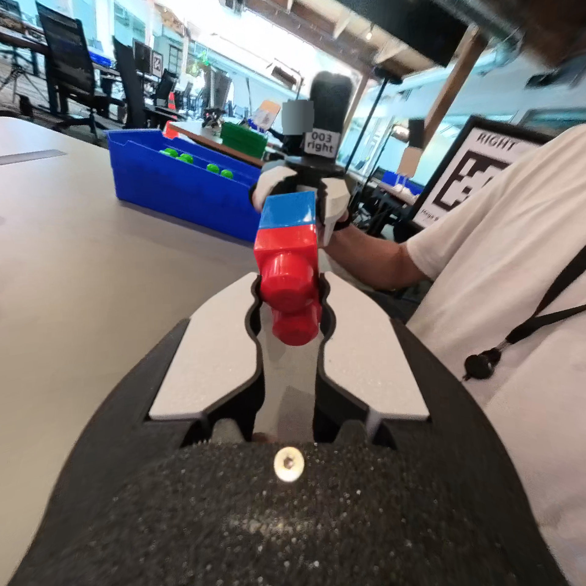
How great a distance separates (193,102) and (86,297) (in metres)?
6.143

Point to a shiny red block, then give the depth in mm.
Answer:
[287,253], 117 mm

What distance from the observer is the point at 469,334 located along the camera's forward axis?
1.140 ft

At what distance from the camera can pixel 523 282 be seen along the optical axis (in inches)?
11.99

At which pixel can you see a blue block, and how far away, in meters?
(288, 211), 0.134 meters

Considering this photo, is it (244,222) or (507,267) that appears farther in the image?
(244,222)

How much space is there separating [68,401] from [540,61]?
5.234 metres

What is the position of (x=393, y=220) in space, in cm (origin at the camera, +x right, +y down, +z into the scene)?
(122.3, -87.8, 299.0)

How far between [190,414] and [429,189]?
2.845ft

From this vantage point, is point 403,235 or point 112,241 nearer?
point 112,241

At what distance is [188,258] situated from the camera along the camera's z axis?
364 millimetres

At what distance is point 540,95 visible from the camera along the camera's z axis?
10.581 ft

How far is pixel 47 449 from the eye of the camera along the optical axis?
5.81 inches

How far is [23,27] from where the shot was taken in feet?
8.658

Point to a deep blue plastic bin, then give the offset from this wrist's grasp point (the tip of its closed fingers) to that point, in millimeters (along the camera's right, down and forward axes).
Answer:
[177,187], offset (-195, -171, 276)

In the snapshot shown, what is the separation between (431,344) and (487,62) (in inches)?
200.58

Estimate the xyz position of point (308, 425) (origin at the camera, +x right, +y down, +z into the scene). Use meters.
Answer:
(0.014, 0.118, 0.220)

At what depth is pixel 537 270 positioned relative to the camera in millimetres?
296

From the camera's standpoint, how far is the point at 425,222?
75.2 cm

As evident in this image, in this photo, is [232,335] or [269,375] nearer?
[232,335]
